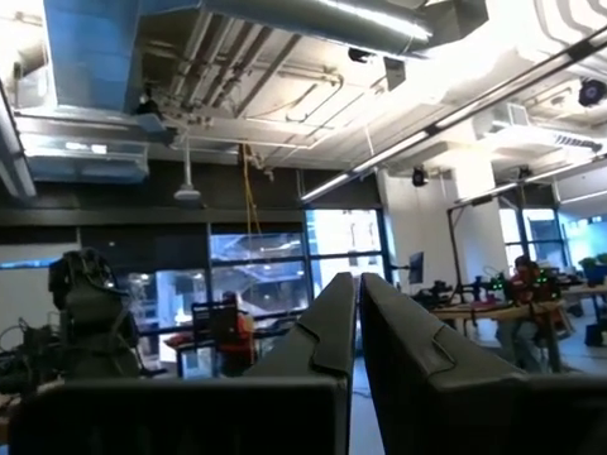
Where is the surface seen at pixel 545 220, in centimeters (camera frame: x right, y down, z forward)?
(337.6, -9.5, 551.4)

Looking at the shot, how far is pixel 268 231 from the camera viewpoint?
17.953 feet

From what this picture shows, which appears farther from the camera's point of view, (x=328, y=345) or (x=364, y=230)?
(x=364, y=230)

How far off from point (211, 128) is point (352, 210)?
2.427 metres

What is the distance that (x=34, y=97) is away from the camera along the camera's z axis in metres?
3.314

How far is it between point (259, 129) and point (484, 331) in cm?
313.8

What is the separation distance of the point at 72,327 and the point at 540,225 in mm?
6155

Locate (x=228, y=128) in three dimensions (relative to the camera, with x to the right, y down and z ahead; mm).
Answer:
(-769, -1024, 4292)

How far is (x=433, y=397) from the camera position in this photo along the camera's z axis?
0.054 metres

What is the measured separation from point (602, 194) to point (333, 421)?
6.513 meters

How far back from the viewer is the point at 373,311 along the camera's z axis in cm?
8.4

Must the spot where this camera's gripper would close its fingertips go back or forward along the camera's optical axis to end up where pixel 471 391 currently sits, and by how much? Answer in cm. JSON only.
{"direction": "back", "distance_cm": 6.4}

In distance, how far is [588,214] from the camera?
17.403 ft

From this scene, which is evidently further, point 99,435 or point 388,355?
point 388,355

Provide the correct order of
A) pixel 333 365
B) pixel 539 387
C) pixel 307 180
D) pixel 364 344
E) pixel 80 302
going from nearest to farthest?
pixel 539 387
pixel 333 365
pixel 364 344
pixel 80 302
pixel 307 180

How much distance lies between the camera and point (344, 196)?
5883 millimetres

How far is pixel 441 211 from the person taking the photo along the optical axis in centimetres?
571.0

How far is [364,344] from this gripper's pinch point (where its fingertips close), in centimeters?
1.8

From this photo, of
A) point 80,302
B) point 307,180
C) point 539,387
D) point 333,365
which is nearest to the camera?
point 539,387

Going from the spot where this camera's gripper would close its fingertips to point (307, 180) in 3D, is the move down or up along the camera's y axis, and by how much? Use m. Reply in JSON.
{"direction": "up", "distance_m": 0.679}

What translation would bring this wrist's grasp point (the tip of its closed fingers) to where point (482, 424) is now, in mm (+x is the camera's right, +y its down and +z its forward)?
(2, 2, -67)

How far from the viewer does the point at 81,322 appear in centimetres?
49.5

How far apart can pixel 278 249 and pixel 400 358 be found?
543.2 cm

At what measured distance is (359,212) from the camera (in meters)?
5.876

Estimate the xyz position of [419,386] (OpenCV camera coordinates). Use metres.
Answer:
(0.017, 0.023, 0.060)

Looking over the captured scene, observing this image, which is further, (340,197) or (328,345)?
(340,197)
